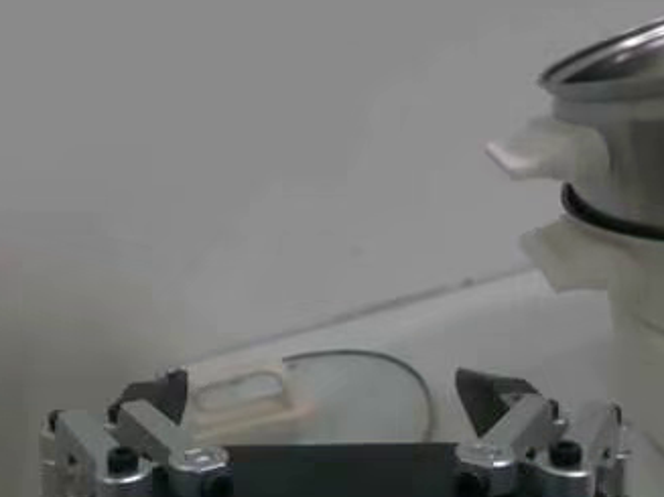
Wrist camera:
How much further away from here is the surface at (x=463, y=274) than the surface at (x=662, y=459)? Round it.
about 13 in
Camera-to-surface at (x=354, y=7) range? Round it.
about 25 in
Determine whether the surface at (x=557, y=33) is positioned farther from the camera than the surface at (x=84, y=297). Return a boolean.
false
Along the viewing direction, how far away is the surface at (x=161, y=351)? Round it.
about 30 in
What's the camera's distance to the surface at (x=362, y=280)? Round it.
about 29 in
